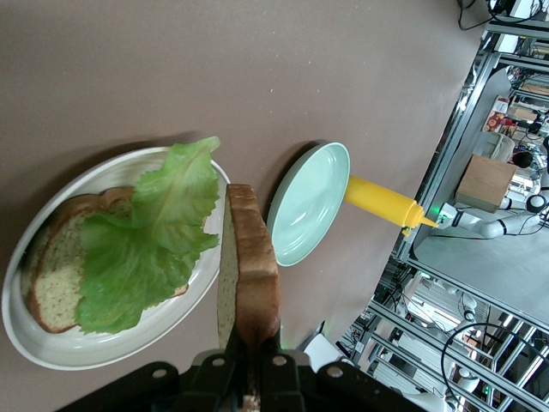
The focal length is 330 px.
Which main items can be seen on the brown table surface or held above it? A white plate with bread and lettuce, another slice of bread, a pale green dish, a yellow squeeze bottle and a dark gripper.
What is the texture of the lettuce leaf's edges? Ruffled and wavy
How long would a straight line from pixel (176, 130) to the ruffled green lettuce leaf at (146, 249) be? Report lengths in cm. 10.0
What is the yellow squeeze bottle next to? A pale green dish
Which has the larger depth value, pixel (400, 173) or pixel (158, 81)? pixel (400, 173)
